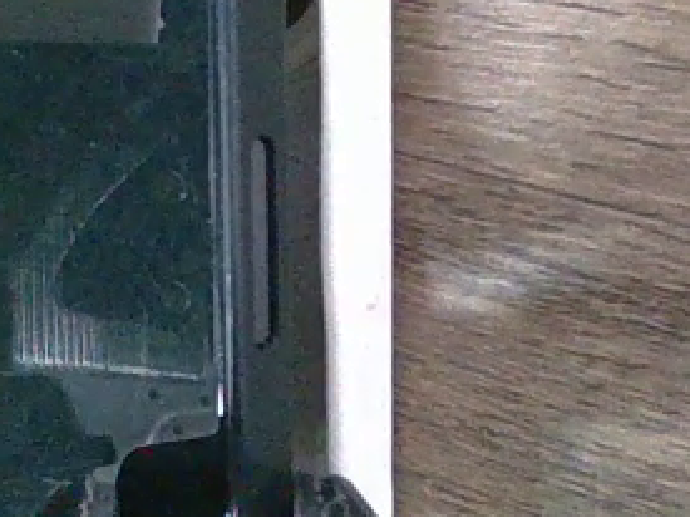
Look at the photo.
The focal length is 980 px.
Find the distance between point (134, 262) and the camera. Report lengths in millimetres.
90
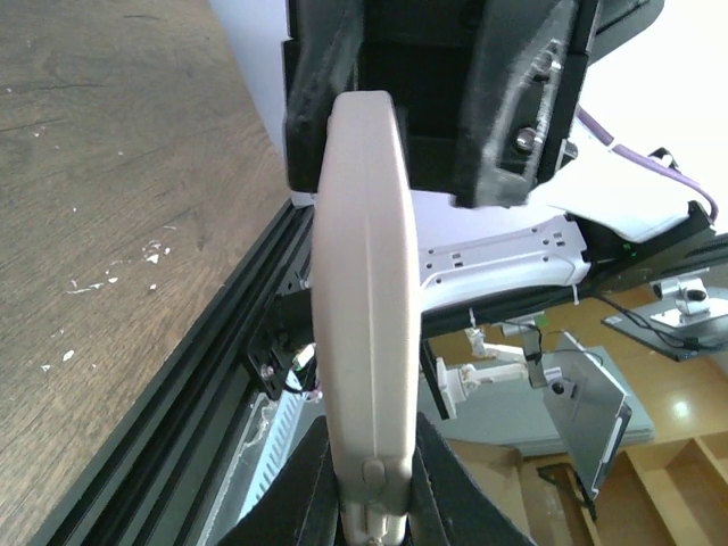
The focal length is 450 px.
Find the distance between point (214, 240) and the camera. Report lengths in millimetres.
444
